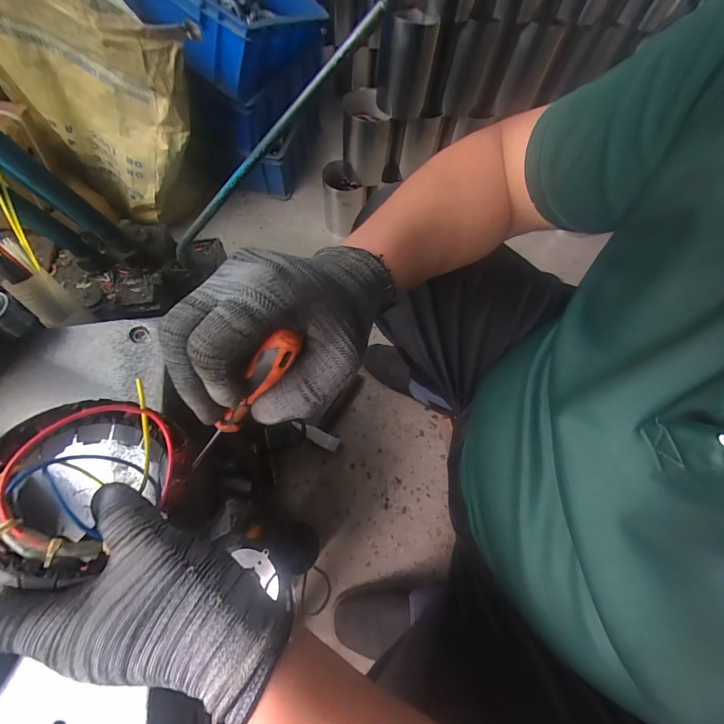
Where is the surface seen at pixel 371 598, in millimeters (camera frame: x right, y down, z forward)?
(17, 448, 638)

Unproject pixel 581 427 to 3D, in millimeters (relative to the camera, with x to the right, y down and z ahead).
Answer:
(153, 46, 236)

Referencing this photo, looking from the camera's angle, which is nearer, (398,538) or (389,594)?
(389,594)

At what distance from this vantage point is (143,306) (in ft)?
1.598

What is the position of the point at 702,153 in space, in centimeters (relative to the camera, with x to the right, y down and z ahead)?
(18.2, -11.2, 18.1)

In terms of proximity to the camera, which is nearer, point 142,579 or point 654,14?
point 142,579

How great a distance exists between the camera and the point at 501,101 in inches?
30.88

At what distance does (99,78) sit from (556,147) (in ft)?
2.799

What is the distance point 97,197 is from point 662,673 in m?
1.211

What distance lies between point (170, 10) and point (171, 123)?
19.4 centimetres

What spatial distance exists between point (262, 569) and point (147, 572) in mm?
512

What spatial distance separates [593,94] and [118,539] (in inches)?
17.01

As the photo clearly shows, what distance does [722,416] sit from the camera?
16.7 centimetres

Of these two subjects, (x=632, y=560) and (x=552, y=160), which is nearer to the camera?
(x=632, y=560)

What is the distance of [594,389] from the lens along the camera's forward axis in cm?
23.0

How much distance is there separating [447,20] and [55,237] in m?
0.743

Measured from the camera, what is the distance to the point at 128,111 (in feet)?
2.281

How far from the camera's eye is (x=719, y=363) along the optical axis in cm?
17.8

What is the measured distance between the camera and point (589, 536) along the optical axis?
0.742 ft

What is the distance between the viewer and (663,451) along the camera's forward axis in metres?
0.201

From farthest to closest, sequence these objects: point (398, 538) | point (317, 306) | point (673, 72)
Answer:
point (398, 538) > point (673, 72) > point (317, 306)

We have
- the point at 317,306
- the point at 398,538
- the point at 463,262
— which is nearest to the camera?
the point at 317,306

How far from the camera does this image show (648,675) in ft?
0.611
